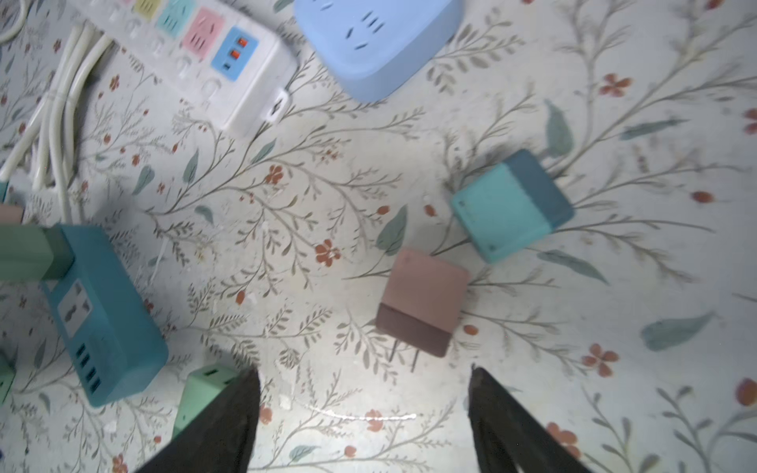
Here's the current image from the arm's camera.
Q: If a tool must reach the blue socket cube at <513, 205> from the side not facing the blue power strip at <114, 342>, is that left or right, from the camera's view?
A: right
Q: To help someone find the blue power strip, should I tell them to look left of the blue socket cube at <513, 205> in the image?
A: yes
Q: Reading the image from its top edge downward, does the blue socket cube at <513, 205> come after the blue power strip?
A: no
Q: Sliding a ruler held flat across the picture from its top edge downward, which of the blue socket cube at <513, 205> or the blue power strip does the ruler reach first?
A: the blue socket cube
